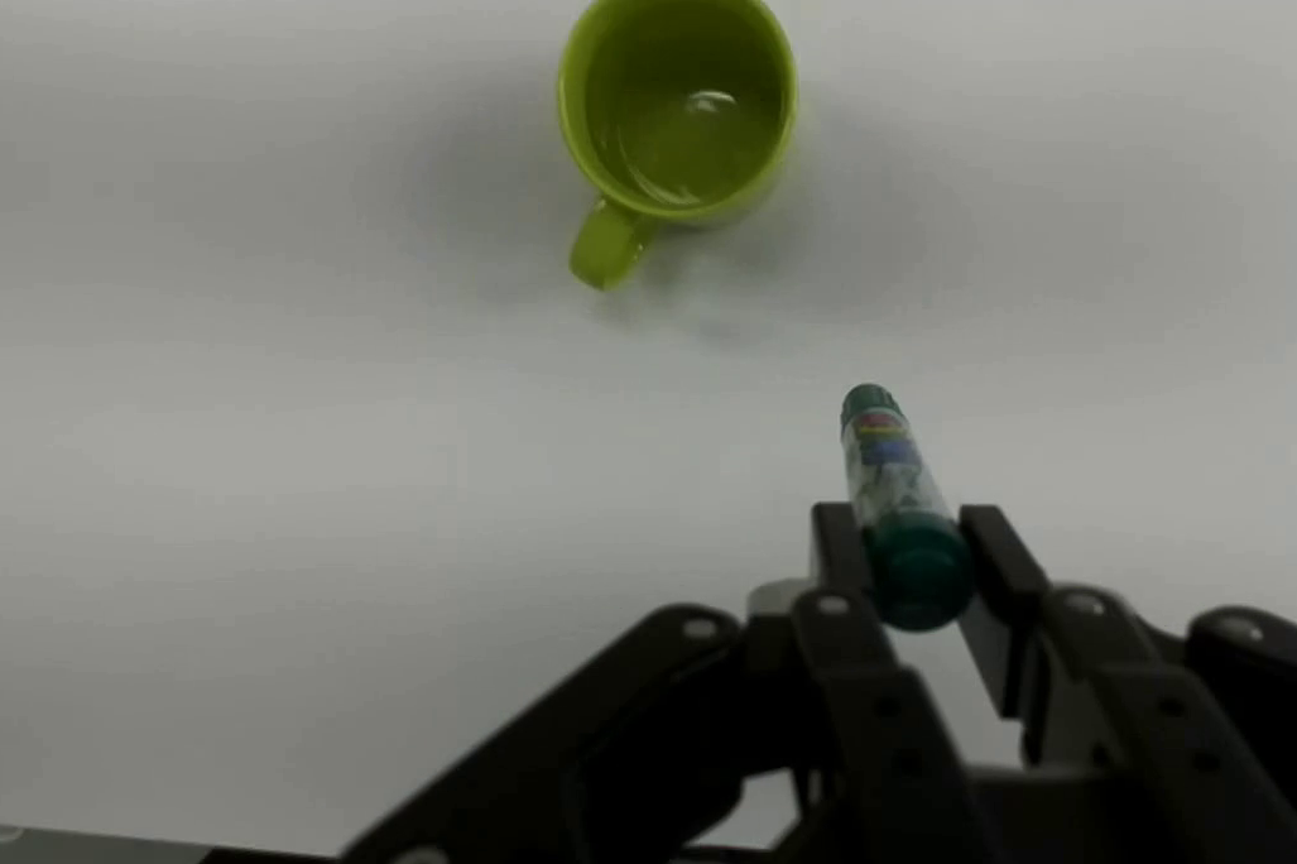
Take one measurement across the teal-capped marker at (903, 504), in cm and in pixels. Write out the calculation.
True span ~ 1.5 cm
Opposite edges: (857, 516), (940, 496)
Apparent span = sqrt((940 - 857)**2 + (516 - 496)**2) = 85 px
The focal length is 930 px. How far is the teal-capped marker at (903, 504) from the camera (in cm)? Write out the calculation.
Depth = focal length * true span / apparent span = 930 * 1.5 / 85 = 16.4 cm
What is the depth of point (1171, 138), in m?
0.407
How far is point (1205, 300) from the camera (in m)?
0.419
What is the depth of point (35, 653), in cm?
47.7
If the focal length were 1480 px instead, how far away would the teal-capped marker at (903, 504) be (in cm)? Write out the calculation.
Depth = focal length * true span / apparent span = 1480 * 1.5 / 85 = 26.1 cm
